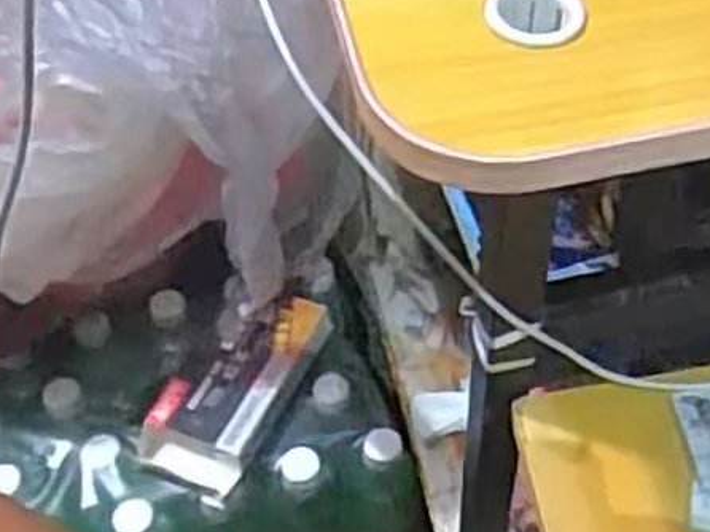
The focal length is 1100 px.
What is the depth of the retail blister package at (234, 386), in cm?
88.3
